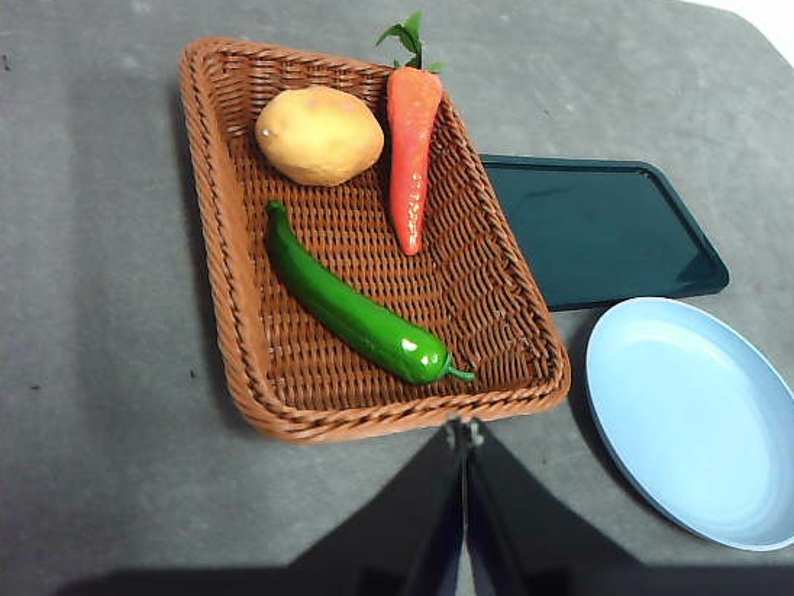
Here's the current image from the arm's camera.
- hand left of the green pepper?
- No
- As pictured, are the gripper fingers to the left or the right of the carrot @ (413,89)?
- Right
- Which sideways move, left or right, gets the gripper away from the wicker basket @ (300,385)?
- Right
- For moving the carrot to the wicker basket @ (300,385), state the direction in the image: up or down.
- Down
